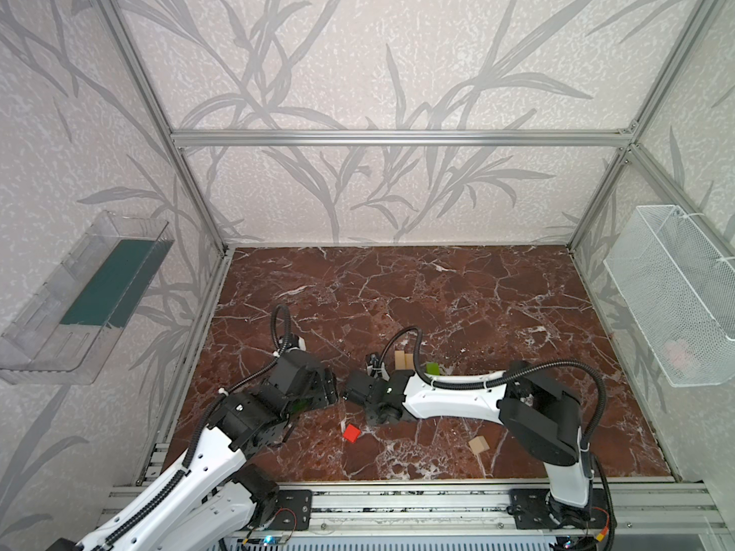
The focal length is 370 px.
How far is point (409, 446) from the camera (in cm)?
83.7
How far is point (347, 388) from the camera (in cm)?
70.0
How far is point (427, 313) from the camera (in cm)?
107.4
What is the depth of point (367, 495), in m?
0.786
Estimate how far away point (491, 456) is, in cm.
82.2
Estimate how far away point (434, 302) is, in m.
1.097
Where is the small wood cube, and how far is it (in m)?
(479, 445), 0.826 m
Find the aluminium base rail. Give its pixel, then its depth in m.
(415, 510), 0.765 m
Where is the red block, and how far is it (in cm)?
(351, 433), 84.9 cm
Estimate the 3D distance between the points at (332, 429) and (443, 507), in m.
0.289
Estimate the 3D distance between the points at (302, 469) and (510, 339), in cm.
62.2
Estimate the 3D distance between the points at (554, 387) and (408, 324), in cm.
55.9
